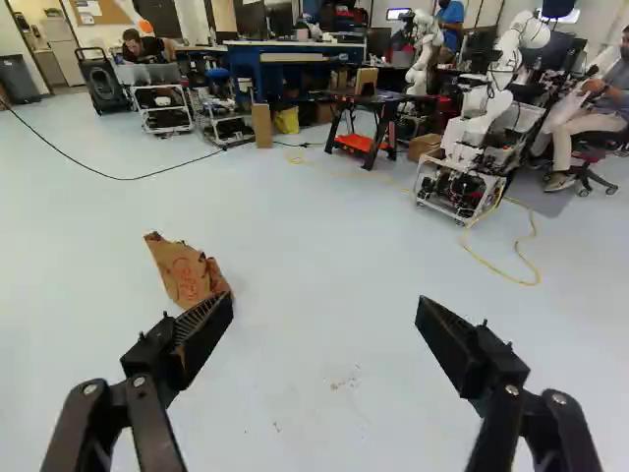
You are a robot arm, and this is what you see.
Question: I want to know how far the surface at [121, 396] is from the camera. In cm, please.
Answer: About 9.9 cm.

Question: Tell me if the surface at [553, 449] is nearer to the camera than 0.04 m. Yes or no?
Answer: No.

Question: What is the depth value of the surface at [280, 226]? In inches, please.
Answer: About 63.5 in.

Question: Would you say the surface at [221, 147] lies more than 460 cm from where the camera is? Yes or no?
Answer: No.

